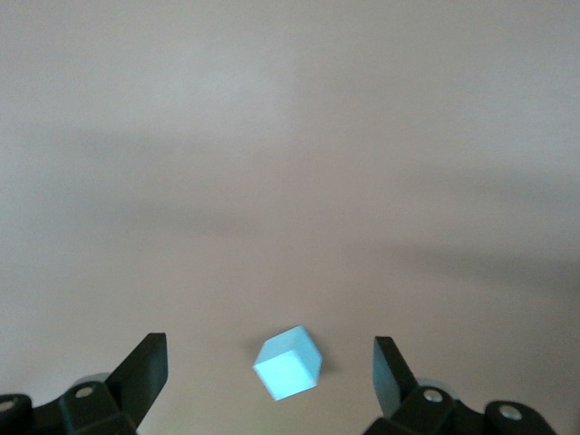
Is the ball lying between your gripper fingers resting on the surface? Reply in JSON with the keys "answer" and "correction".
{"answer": "yes", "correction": "The object between the fingers is a cube, not a ball."}
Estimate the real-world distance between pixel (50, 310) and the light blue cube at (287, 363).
41.3 centimetres
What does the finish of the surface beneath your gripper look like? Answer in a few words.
Smooth, with soft blurry reflections
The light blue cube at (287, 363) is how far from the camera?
44.5 centimetres
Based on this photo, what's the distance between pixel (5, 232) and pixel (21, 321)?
15.7 centimetres
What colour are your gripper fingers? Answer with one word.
Black
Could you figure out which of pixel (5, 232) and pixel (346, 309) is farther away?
pixel (5, 232)
